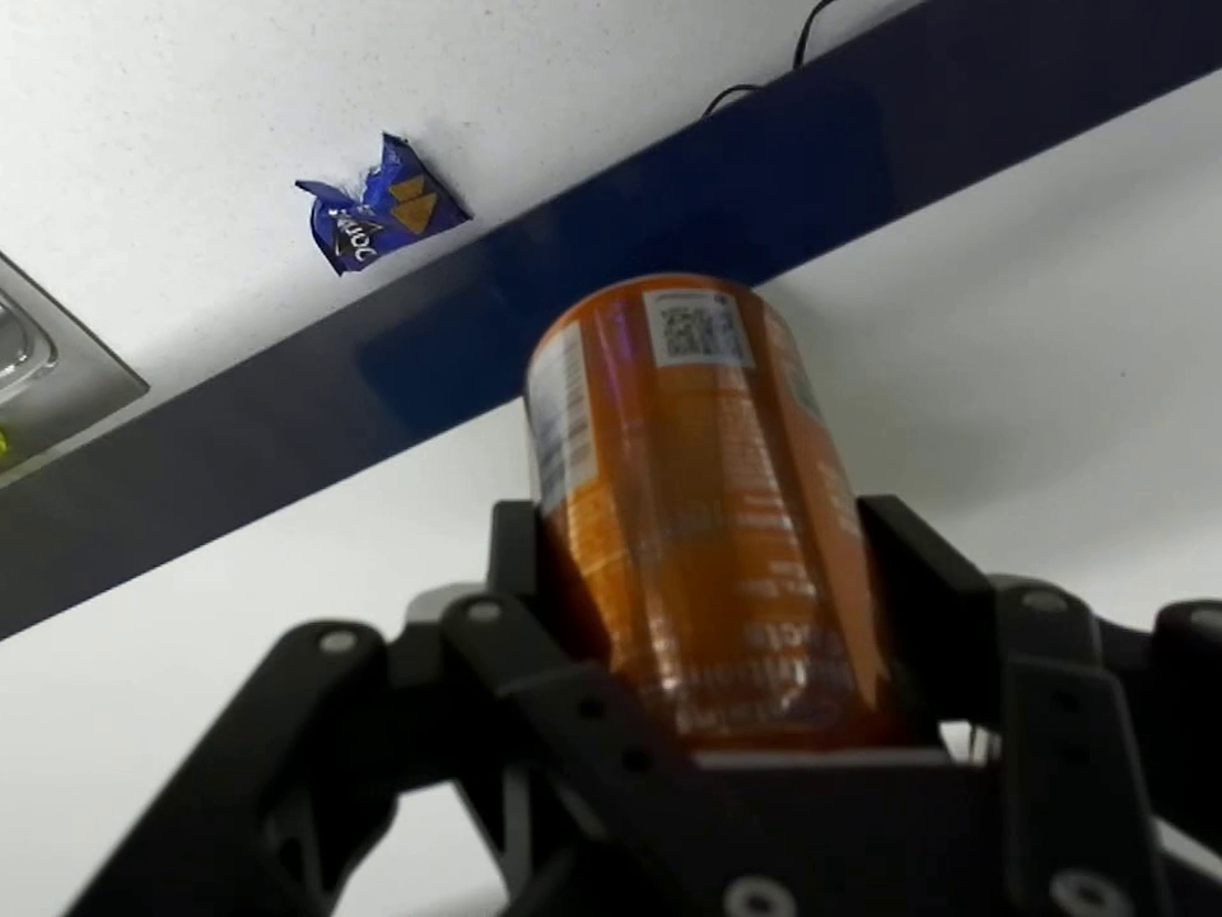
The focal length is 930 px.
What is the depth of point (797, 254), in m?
0.189
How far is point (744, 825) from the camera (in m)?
0.078
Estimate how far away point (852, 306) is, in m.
0.197
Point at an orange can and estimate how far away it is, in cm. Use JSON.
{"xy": [708, 552], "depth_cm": 13.0}
